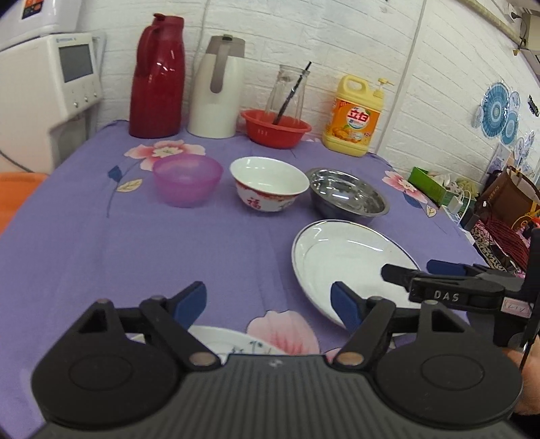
**Please estimate how far the yellow detergent bottle at (354, 116) lies from pixel (182, 40). Use a full sentence.**
Taking depth into account, the yellow detergent bottle at (354, 116) and pixel (182, 40) are 0.505 meters apart.

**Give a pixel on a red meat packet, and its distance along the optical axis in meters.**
This image doesn't seem to have a red meat packet in it.

**How far away from the viewer does the red basket sit? Use a full sentence.**
The distance between the lens and the red basket is 0.555 meters.

**Locate a steel bowl with one point.**
(347, 194)

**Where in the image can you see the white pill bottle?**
I'd need a view that shows the white pill bottle, and this one doesn't.

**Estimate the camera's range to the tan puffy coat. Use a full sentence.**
I don't see the tan puffy coat anywhere in the frame.

**I need to know which is nearer the camera, pixel (485, 133) or the red thermos. Use a full sentence.**
Checking pixel (485, 133) against the red thermos, the one with less depth is the red thermos.

